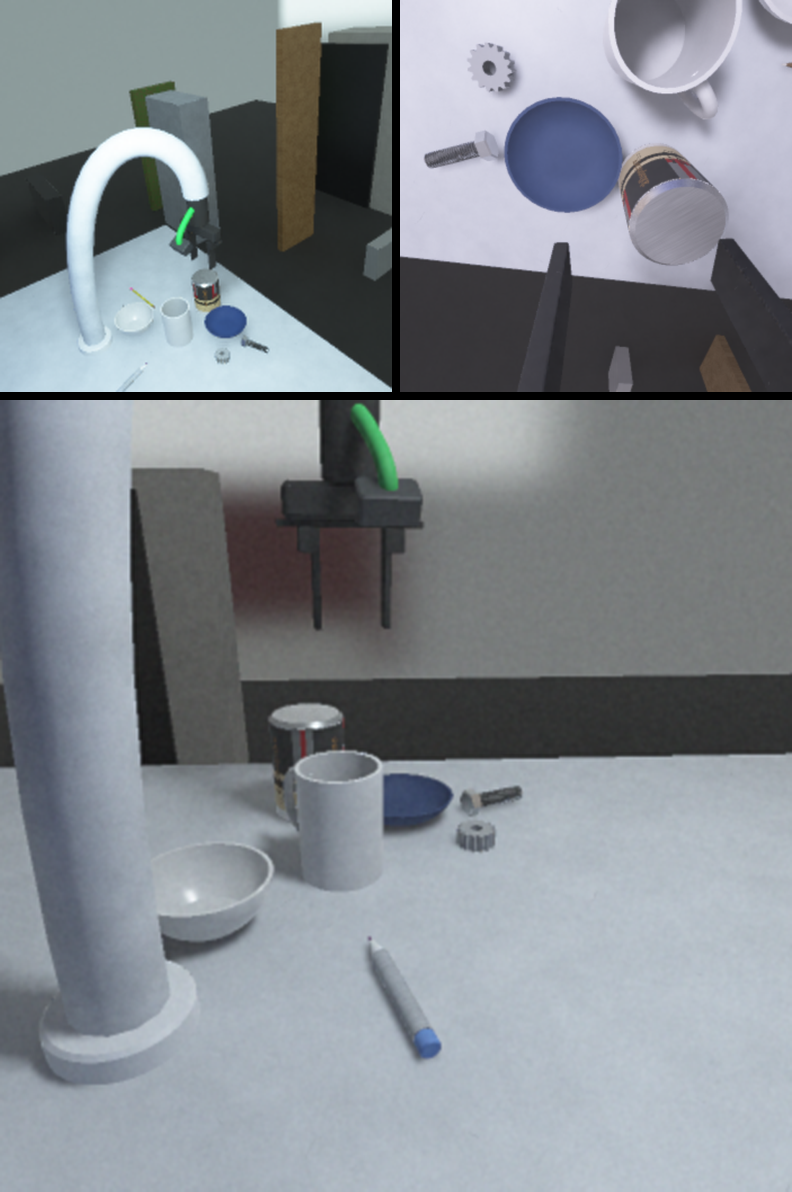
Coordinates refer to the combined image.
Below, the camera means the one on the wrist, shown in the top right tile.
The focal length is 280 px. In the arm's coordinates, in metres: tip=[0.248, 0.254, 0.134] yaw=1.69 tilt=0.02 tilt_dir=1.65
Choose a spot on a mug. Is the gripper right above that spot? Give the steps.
Mug: at (670, 45)
Spot straight below the gripper: (612, 146)
Gap right in the image ≈ 0.051 m
Gap up in the image ≈ 0.082 m
Image right, in the arm's axes = (cos(yaw), sin(yaw)) = (cos(1.69), sin(1.69)) = (-0.119, 0.993)
Image up, in the arm's axes = (-sin(yaw), cos(yaw)) = (-0.993, -0.119)
Move = gap right × image right + gap up × image up = 0.051 × (-0.119, 0.993) + 0.082 × (-0.993, -0.119) = (-0.087, 0.041) m
Target = tip + move = (0.248, 0.254) + (-0.087, 0.041) = (0.161, 0.295) m
Length of the move = √((-0.087)² + 0.041²) = 0.096 m
Lined up (within 0.02 m)? 0.096 ≥ 0.02, so no
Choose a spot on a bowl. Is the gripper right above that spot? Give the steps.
Bowl: at (562, 154)
Spot straight below the gripper: (612, 146)
Gap right in the image ≈ -0.051 m
Gap up in the image ≈ -0.010 m
Image right, in the arm's axes = (cos(yaw), sin(yaw)) = (cos(1.69), sin(1.69)) = (-0.119, 0.993)
Image up, in the arm's axes = (-sin(yaw), cos(yaw)) = (-0.993, -0.119)
Move = gap right × image right + gap up × image up = -0.051 × (-0.119, 0.993) + (-0.010) × (-0.993, -0.119) = (0.016, -0.049) m
Target = tip + move = (0.248, 0.254) + (0.016, -0.049) = (0.264, 0.205) m
Length of the move = √(0.016² + (-0.049)²) = 0.052 m
Lined up (within 0.02 m)? 0.052 ≥ 0.02, so no
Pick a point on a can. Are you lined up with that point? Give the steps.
Can: at (670, 206)
Spot straight below the gripper: (612, 146)
Gap right in the image ≈ 0.035 m
Gap up in the image ≈ -0.020 m
Image right, in the arm's axes = (cos(yaw), sin(yaw)) = (cos(1.69), sin(1.69)) = (-0.119, 0.993)
Image up, in the arm's axes = (-sin(yaw), cos(yaw)) = (-0.993, -0.119)
Move = gap right × image right + gap up × image up = 0.035 × (-0.119, 0.993) + (-0.020) × (-0.993, -0.119) = (0.016, 0.037) m
Target = tip + move = (0.248, 0.254) + (0.016, 0.037) = (0.264, 0.291) m
Length of the move = √(0.016² + 0.037²) = 0.040 m
Lined up (within 0.02 m)? 0.040 ≥ 0.02, so no
